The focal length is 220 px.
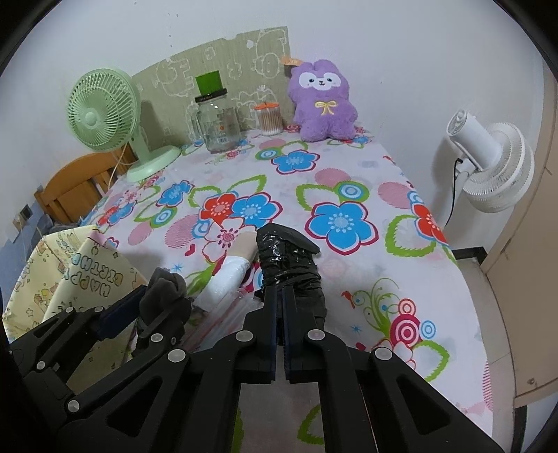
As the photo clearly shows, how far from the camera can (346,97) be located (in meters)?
0.371

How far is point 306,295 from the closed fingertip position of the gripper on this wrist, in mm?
33

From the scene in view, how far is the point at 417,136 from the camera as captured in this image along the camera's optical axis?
1.609 ft

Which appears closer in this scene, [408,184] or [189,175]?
[408,184]

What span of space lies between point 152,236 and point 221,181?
14.5 centimetres

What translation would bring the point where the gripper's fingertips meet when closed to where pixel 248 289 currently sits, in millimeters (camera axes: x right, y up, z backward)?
(-28, -10, -64)

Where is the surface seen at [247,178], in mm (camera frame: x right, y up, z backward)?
(-49, 98, -336)

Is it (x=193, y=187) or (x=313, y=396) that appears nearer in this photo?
(x=313, y=396)

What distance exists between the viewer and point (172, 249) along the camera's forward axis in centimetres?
24.8

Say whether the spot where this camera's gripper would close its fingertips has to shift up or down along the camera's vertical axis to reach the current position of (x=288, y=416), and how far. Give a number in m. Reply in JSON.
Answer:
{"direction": "down", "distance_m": 0.088}

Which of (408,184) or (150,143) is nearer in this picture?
(408,184)

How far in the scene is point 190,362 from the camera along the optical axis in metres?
0.066

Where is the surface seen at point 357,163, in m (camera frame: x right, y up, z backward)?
(0.134, 0.125, -0.323)

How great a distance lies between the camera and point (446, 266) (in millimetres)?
168

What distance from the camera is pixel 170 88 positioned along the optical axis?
0.436 metres

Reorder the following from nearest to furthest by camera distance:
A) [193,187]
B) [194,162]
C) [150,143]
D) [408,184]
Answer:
[408,184] < [193,187] < [194,162] < [150,143]

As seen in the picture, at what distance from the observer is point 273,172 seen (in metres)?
0.337

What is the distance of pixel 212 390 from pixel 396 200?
281 millimetres

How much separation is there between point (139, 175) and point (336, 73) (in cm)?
52.6

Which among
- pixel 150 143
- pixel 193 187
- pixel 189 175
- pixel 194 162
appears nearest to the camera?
pixel 193 187

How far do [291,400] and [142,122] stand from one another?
74.8 centimetres

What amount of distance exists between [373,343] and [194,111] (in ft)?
2.108

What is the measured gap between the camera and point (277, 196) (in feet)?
0.938

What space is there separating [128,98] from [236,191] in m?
0.324

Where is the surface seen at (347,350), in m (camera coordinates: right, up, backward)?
(0.025, -0.041, -0.067)

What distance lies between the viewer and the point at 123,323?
108 millimetres

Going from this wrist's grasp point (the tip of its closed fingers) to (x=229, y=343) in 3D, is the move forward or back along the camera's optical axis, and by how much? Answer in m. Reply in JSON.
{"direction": "back", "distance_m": 0.056}
